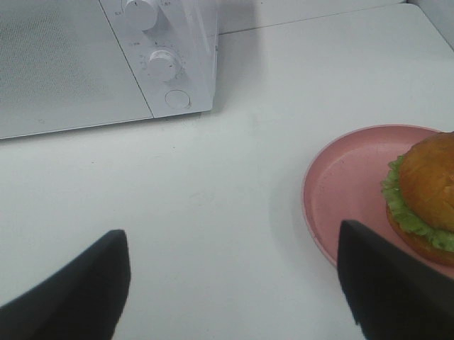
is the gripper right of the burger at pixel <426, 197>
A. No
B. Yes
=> A
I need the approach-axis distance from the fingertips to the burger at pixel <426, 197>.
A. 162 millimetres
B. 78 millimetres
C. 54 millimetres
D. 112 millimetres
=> A
